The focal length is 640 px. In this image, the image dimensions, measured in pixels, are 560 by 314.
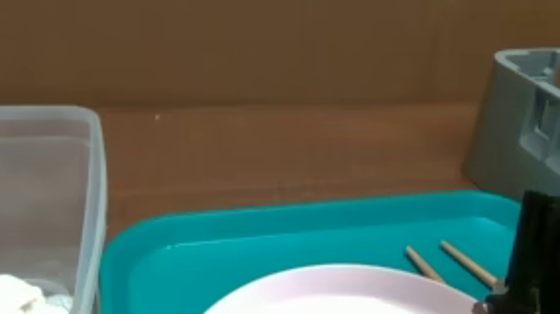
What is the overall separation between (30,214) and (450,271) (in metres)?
0.254

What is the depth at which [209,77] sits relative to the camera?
2.028ft

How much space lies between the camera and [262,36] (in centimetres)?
60.9

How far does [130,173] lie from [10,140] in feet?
0.545

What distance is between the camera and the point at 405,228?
1.459ft

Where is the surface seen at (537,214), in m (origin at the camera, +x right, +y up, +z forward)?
(0.074, -0.017, 0.178)

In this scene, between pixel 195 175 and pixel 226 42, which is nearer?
pixel 195 175

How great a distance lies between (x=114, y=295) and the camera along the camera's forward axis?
358 mm

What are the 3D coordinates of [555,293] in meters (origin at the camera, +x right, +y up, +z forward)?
(0.077, -0.038, 0.171)

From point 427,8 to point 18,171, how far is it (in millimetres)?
425

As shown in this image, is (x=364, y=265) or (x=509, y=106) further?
(x=509, y=106)

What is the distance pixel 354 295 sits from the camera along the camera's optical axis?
360 millimetres

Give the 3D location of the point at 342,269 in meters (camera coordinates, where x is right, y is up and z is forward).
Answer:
(0.037, -0.065, 0.363)

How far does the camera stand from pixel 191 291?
373 millimetres

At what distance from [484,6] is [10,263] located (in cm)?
49.2

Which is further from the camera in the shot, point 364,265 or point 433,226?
point 433,226

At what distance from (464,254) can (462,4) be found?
0.308 meters

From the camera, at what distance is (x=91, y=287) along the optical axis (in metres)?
0.215

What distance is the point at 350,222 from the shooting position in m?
0.442

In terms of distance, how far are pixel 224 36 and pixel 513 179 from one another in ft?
0.956

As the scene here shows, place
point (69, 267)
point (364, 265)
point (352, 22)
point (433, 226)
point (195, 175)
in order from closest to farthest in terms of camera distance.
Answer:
point (69, 267) < point (364, 265) < point (433, 226) < point (195, 175) < point (352, 22)

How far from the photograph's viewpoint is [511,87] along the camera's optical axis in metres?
0.478

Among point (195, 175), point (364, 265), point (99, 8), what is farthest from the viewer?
point (99, 8)
